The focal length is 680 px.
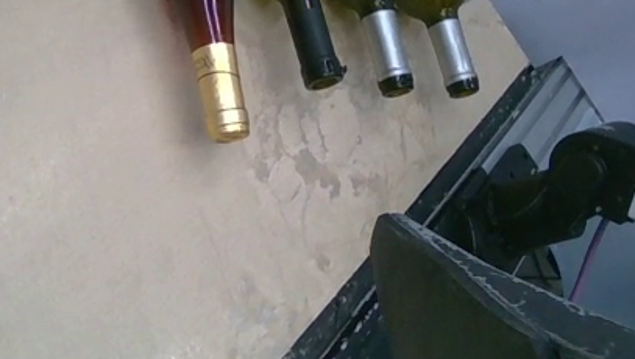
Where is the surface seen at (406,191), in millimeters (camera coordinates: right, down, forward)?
(74, 9, 606)

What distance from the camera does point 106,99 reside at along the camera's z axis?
0.426 m

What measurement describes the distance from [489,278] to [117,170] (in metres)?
0.345

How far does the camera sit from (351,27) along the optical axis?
0.624 meters

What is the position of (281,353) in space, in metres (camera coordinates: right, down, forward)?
(-0.026, 0.116, 0.466)

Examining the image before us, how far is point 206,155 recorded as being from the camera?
47.0cm

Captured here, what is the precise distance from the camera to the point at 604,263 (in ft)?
2.537

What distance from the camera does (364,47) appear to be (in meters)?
0.628

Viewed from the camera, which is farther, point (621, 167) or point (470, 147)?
point (470, 147)

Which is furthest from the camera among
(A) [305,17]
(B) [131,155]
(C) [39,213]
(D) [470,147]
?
(D) [470,147]

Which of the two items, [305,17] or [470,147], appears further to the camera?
[470,147]

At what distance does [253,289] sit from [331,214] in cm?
10.1

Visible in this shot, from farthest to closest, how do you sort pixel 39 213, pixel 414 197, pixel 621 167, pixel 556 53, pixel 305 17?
1. pixel 556 53
2. pixel 414 197
3. pixel 621 167
4. pixel 305 17
5. pixel 39 213

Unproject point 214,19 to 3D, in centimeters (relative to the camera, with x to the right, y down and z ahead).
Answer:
(-7.0, -10.8, 44.3)

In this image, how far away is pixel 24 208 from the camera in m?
0.369

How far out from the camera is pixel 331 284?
515 mm

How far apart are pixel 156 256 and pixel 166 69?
0.444 feet

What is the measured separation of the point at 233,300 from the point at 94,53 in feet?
0.618

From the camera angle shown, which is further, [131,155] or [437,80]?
[437,80]

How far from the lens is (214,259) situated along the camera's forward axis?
0.450 metres

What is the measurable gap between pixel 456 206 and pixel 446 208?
11 mm

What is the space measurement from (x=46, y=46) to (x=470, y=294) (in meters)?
0.376

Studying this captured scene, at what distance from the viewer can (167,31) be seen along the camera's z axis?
478 millimetres
